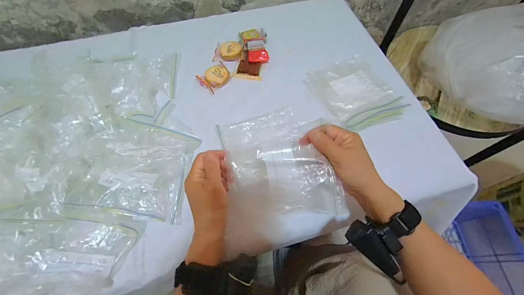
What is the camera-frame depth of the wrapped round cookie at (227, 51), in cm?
53.7
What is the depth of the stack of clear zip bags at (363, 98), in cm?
47.8
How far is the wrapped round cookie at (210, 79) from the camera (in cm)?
50.3
